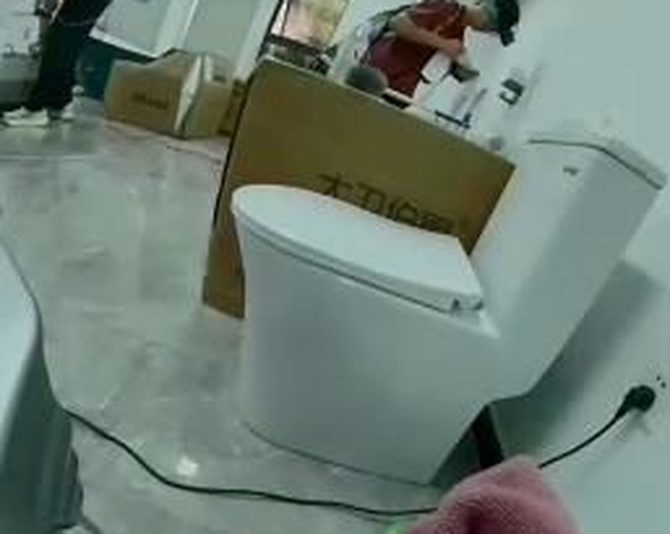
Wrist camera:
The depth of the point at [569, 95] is 1.253 meters.
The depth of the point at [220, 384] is 0.864 meters.
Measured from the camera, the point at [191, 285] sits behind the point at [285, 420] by 0.523 meters.
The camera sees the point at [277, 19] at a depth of 4.099 meters.
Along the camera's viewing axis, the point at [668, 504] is 0.309 meters out.
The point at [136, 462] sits 0.635 meters from the camera.
